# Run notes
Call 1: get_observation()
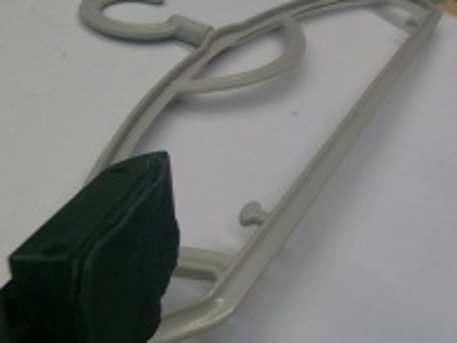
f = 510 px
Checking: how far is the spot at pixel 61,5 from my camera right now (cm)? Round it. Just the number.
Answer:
31
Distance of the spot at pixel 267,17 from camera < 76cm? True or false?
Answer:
True.
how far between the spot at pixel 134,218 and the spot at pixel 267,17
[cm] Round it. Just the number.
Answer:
27
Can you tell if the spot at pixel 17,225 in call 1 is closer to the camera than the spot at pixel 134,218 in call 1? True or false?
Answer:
False.
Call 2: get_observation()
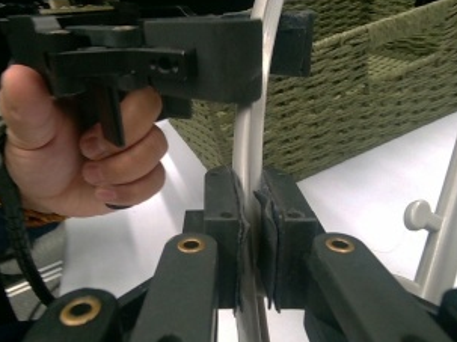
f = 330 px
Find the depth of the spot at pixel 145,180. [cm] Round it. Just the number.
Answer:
18
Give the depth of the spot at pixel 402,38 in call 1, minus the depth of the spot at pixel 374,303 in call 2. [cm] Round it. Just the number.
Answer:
30
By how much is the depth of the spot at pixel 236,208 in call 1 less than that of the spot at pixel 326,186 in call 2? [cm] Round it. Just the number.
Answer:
9
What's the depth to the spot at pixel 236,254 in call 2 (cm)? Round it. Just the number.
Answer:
7
